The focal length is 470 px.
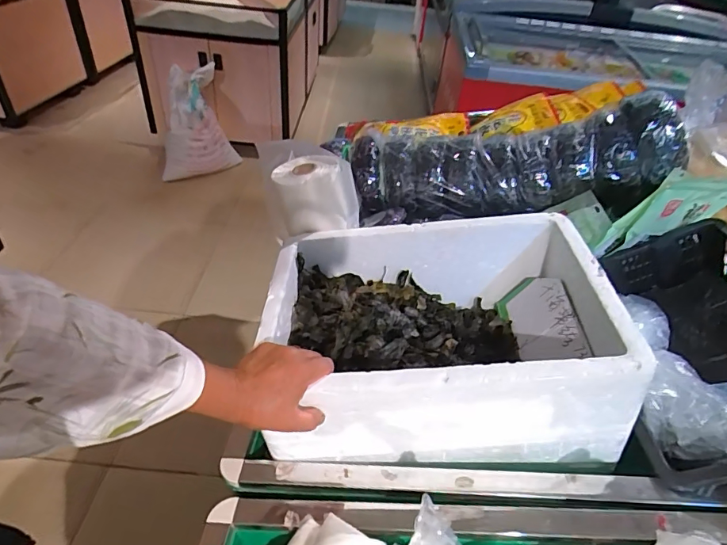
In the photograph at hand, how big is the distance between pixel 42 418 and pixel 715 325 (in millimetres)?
894

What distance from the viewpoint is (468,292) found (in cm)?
81.2

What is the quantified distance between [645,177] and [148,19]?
7.580 feet

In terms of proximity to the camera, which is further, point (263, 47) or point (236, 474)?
point (263, 47)

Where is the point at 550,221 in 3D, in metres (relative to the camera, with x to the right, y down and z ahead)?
(0.294, -0.080, 0.741)

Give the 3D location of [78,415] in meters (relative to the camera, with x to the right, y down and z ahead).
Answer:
(-0.218, 0.110, 0.362)

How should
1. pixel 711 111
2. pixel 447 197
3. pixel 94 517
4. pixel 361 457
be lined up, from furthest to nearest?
pixel 711 111
pixel 94 517
pixel 447 197
pixel 361 457

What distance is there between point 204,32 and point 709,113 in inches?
83.98

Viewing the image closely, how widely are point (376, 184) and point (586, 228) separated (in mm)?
448

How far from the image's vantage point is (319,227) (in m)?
0.775

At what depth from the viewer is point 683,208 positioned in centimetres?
82.0

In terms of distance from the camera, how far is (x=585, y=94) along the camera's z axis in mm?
1467

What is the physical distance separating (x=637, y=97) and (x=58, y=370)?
1132 mm

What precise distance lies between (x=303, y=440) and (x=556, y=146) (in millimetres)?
801

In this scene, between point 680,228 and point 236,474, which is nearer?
point 236,474

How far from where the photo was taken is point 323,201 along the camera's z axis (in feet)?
2.421

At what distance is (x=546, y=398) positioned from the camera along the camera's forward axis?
52.7cm

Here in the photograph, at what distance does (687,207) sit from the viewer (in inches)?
32.24

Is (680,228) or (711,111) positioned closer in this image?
(680,228)

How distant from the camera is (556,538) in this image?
509 mm

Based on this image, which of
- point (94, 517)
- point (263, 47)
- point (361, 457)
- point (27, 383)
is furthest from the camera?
point (263, 47)

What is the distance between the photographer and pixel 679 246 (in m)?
0.830

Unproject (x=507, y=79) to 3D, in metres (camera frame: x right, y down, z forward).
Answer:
(0.785, -1.050, 2.568)
